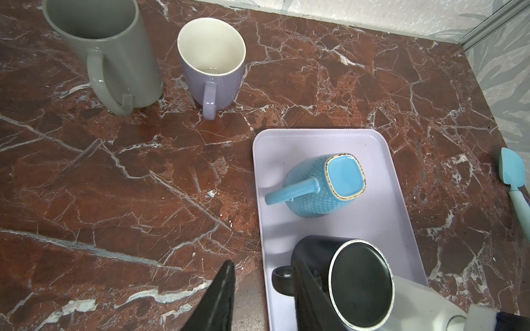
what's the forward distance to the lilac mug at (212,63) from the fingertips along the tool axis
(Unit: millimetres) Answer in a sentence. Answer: Projected onto the approach axis, the distance from the fingertips to the lilac mug at (212,63) comes to 293mm.
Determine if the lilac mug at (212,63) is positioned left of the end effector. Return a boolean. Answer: true
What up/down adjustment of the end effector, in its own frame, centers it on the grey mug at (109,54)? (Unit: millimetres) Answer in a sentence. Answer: The TCP, moving up or down in the gripper's frame to center on the grey mug at (109,54), needs to go 97mm up.
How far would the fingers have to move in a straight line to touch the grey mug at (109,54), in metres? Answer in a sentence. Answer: From the end effector fingertips to the grey mug at (109,54) it is 0.248m.
